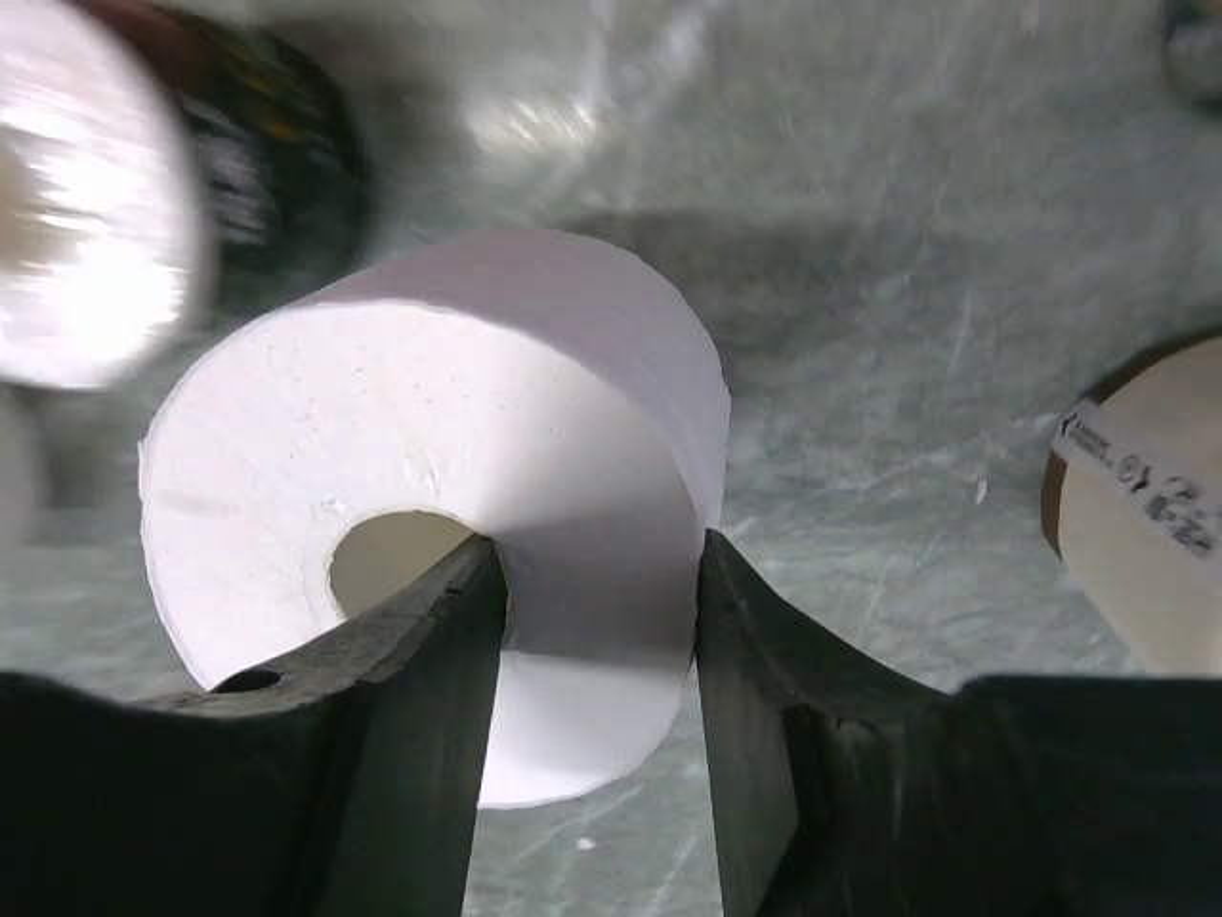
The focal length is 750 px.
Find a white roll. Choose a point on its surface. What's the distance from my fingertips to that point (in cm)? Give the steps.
Where the fingertips would meet: at (598, 548), depth: about 14.9 cm
White roll: at (516, 383), depth: about 11.9 cm
Ahead = object depth - fingertip depth = 11.9 - 14.9 = -3.0 cm
Right of the fingertips: about -1.2 cm
Down from the fingertips: about -3.0 cm
Straight-line distance = sqrt(ahead^2 + right^2 + down^2) = sqrt((-3.0)^2 + (-1.2)^2 + (-3.0)^2) = 4.4 cm
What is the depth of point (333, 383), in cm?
12.2
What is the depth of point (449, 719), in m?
0.092
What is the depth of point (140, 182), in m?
0.174
